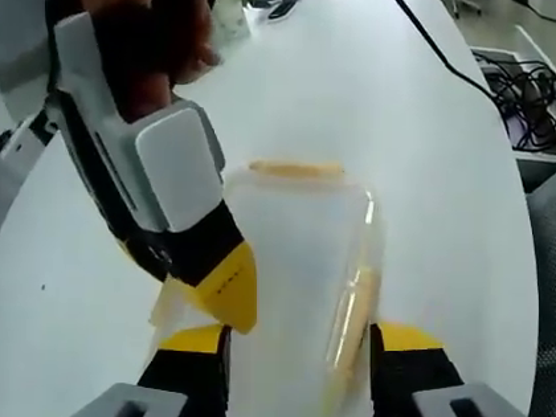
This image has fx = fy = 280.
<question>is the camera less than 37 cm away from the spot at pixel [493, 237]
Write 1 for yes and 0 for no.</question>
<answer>1</answer>
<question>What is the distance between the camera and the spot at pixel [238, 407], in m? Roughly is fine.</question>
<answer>0.17 m</answer>
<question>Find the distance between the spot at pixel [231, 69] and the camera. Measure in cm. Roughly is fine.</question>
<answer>46 cm</answer>
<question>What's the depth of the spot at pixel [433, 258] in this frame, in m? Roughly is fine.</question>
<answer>0.18 m</answer>
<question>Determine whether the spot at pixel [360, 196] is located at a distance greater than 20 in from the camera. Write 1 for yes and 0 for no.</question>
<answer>0</answer>
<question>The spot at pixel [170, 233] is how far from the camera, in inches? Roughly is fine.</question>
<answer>3 in</answer>
